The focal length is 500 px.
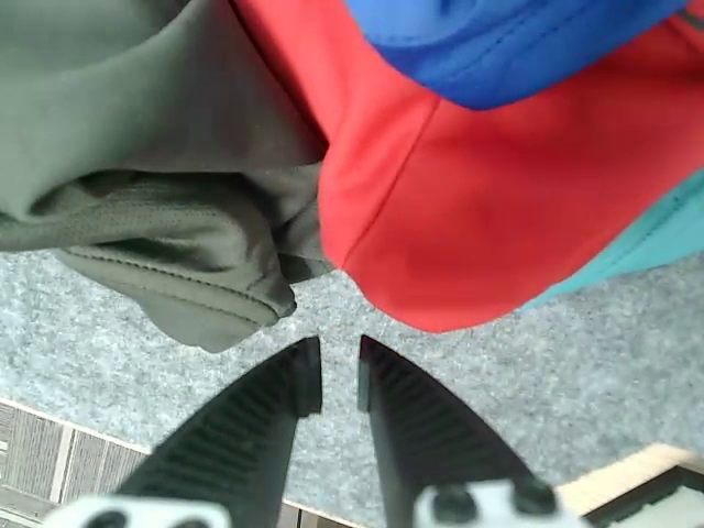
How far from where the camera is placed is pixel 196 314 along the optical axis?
14.9 cm

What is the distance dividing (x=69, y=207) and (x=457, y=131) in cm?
9.0

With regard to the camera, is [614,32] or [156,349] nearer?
[614,32]

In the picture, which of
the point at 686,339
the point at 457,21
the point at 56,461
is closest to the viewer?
the point at 457,21

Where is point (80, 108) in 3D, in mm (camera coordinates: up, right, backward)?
(29, -50, -93)

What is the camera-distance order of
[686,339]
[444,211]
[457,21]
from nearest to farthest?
[457,21]
[444,211]
[686,339]

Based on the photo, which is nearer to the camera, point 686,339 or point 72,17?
point 72,17

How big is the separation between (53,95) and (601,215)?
0.121 meters

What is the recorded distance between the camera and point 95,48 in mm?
110

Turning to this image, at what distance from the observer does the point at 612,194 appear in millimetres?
118

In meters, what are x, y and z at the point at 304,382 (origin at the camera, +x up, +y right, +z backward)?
(-0.028, -0.011, -0.118)

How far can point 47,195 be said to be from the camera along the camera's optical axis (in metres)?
0.094

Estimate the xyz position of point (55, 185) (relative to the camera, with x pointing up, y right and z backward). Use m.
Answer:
(0.015, -0.054, -0.092)

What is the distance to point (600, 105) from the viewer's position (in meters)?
0.116

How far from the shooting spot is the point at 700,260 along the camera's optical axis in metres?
0.176

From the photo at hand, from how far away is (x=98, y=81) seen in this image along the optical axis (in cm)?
9.5

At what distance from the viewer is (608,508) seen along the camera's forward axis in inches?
8.58

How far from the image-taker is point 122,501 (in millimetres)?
74

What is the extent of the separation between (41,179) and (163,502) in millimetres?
60

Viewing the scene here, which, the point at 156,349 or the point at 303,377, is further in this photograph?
the point at 156,349

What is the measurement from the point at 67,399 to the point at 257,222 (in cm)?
13.8

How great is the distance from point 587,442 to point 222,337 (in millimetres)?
152

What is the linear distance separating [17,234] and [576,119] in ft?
0.428
